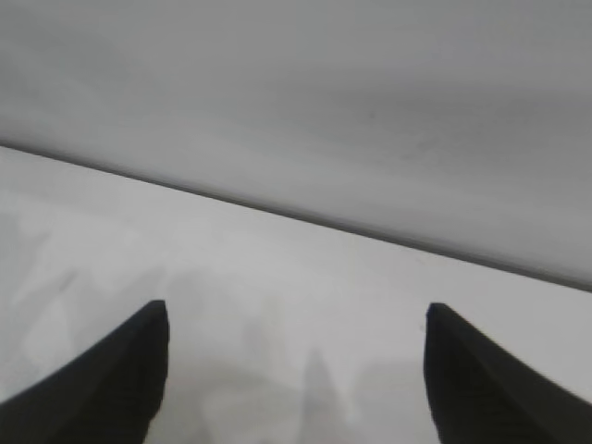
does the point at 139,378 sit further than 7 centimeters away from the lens Yes.
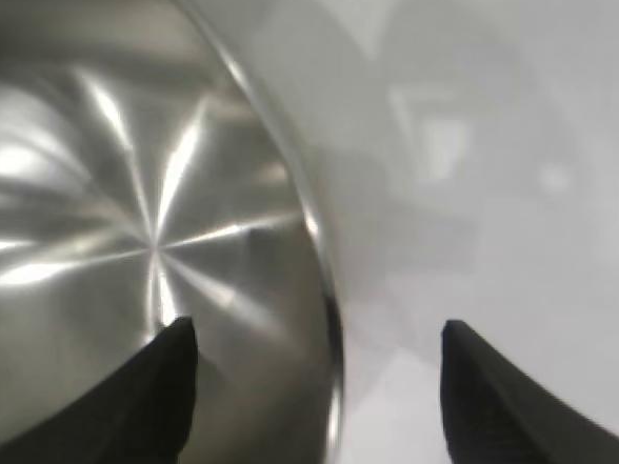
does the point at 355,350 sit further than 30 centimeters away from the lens No.
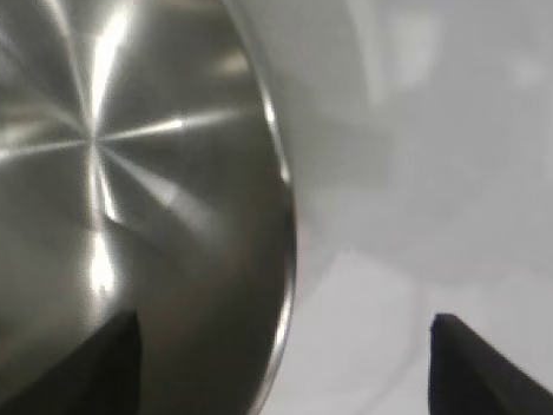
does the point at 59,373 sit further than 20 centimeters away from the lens No.
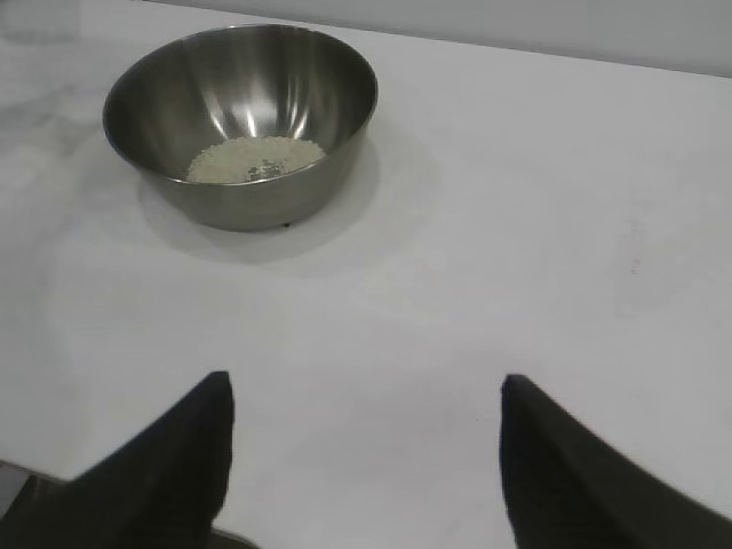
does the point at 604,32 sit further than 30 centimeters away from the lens Yes.
